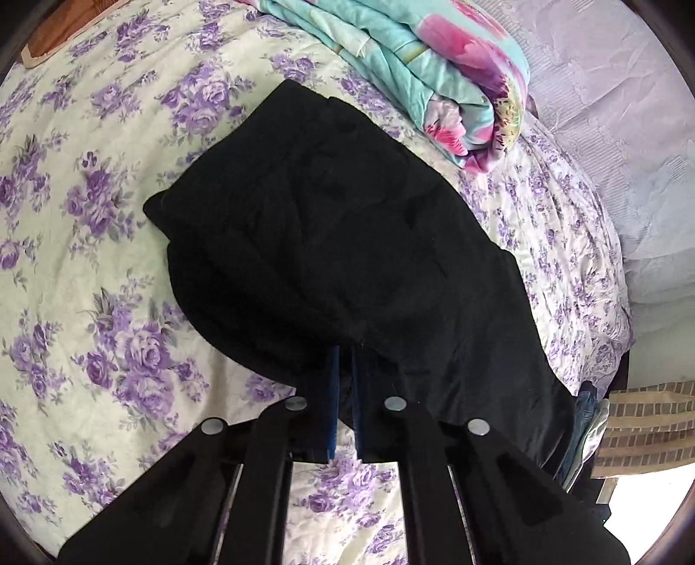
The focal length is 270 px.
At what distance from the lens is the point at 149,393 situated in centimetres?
10.5

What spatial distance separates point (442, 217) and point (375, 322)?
10.7 cm

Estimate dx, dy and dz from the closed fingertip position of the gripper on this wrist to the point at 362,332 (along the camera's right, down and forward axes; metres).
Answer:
(0.012, -0.007, 0.027)

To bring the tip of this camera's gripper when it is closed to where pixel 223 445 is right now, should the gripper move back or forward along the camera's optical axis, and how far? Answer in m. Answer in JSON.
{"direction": "back", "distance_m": 0.070}

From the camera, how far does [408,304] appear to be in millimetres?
177

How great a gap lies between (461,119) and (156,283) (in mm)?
282

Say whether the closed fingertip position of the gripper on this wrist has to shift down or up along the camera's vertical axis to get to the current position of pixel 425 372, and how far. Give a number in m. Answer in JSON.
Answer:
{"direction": "down", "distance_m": 0.029}

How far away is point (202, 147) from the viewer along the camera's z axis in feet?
0.440

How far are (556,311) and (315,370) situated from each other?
0.510m

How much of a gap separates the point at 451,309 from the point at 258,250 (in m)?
0.153

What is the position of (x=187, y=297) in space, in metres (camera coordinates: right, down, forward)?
(-0.081, 0.006, 0.122)

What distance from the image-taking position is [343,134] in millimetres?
163

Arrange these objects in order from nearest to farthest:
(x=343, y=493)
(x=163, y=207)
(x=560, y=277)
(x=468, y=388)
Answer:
(x=163, y=207), (x=343, y=493), (x=468, y=388), (x=560, y=277)

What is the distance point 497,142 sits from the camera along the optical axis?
0.673 feet

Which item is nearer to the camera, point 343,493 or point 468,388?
point 343,493

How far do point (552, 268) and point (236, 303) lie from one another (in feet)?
1.830

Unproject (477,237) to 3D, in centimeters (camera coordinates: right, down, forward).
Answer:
(12.8, -4.6, 23.1)

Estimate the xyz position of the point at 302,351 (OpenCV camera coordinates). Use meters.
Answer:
(-0.021, 0.033, 0.131)

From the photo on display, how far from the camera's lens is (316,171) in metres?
0.152

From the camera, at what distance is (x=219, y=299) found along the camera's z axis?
0.126 m

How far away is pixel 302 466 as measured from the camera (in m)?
0.135

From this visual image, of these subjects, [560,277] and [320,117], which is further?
[560,277]

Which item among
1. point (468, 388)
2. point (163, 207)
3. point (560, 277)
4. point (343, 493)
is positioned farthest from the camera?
point (560, 277)

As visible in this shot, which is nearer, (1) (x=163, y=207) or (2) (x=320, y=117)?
(1) (x=163, y=207)

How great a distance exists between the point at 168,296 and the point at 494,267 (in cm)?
27.9

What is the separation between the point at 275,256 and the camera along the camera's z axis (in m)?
0.133

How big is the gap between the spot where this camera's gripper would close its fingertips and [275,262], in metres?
0.058
